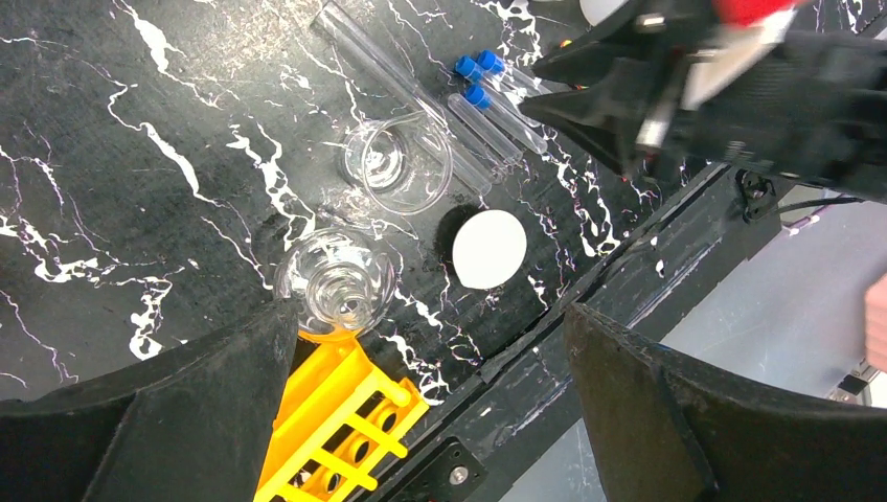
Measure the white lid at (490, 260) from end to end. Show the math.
Actual span ≈ 6.4 cm
Opposite edges: (490, 210), (490, 288)
Span in pixels = 288 − 210 = 78 px
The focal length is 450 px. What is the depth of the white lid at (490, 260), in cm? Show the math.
Distance = focal length × actual span / span in pixels = 450 × 6.4 / 78 = 36.9 cm
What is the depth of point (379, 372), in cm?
35.2
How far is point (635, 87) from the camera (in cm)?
17.0
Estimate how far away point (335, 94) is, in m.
0.30
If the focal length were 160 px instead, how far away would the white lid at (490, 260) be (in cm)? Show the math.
Distance = focal length × actual span / span in pixels = 160 × 6.4 / 78 = 13.1 cm
